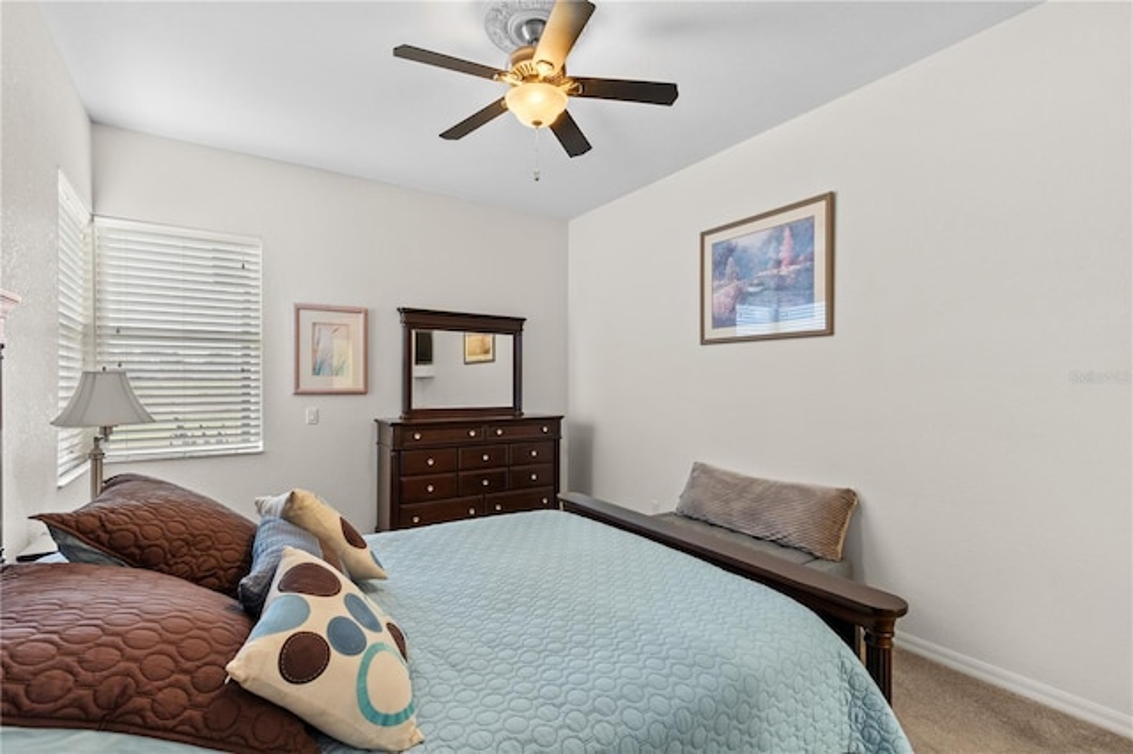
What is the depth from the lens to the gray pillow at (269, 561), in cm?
136.1
